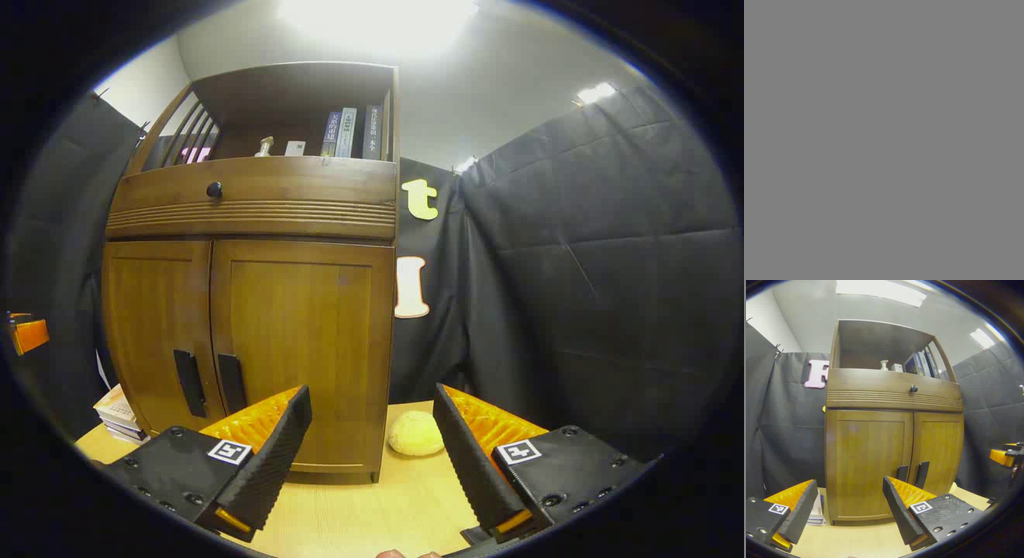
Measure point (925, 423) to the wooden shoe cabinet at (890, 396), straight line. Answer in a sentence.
It comes to 143 millimetres.
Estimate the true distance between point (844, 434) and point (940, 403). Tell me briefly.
Just about 334 millimetres.
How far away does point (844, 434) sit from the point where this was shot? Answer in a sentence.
It's roughly 307 millimetres from the lens.
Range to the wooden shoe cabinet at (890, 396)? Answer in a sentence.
The depth is 347 millimetres.
